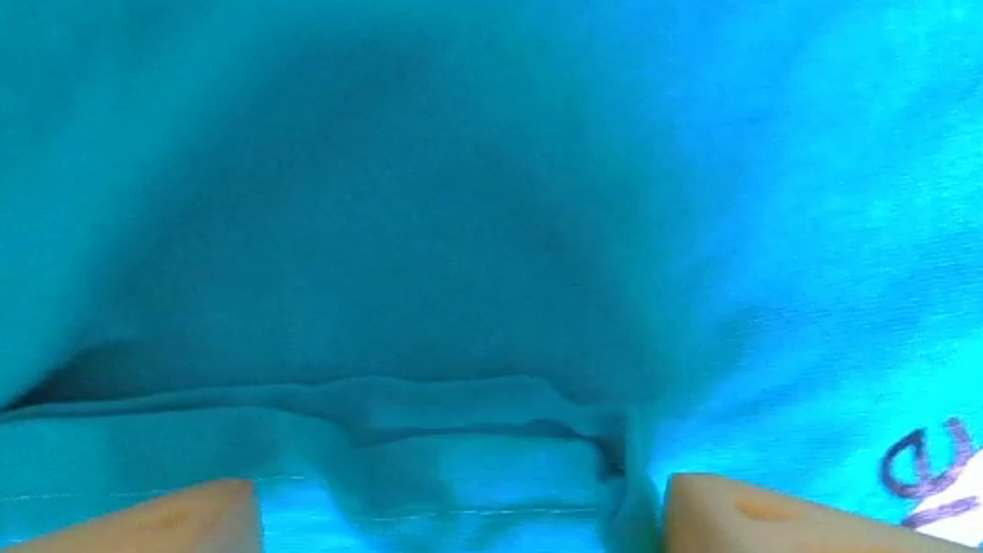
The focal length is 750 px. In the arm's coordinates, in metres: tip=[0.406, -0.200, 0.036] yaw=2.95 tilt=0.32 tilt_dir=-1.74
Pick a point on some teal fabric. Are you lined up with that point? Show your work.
Teal fabric: at (456, 159)
Going straight down, the gripper lands at: (462, 469)
Offset right in the image ≈ 0.000 m
Offset up in the image ≈ 0.044 m
Image right, in the arm's axes = (cos(yaw), sin(yaw)) = (cos(2.95), sin(2.95)) = (-0.982, 0.190)
Image up, in the arm's axes = (-sin(yaw), cos(yaw)) = (-0.190, -0.982)
Move = offset right × image right + offset up × image up = 0.000 × (-0.982, 0.190) + 0.044 × (-0.190, -0.982) = (-0.008, -0.043) m
Target = tip + move = (0.406, -0.200) + (-0.008, -0.043) = (0.398, -0.243) m
Length of the move = √((-0.008)² + (-0.043)²) = 0.044 m
Lined up (within 0.02 m)? 0.044 ≥ 0.02, so no
